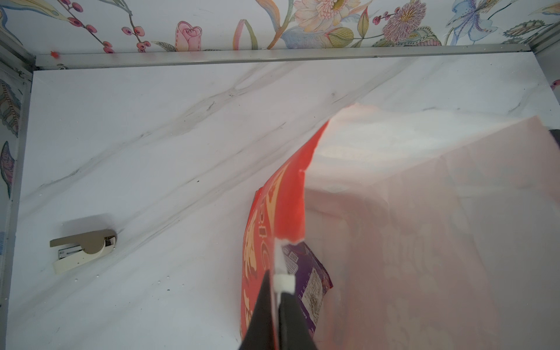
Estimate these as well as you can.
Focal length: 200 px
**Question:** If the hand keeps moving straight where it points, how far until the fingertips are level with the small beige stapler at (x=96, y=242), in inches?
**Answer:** Approximately 4.8 inches.

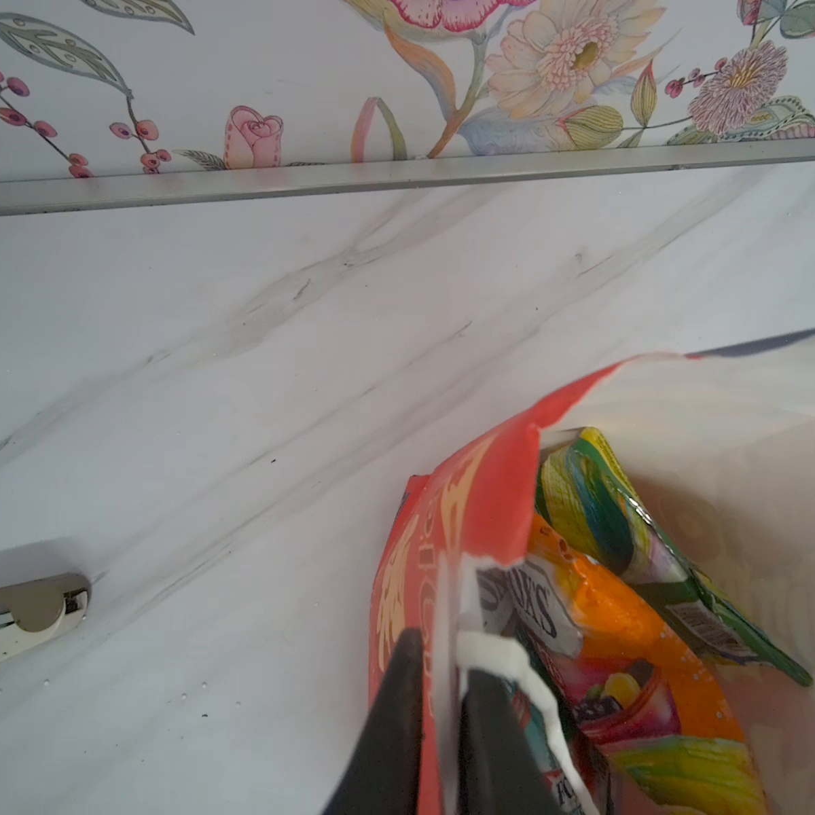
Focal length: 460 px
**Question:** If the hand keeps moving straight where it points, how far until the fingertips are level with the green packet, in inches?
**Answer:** Approximately 3.7 inches.

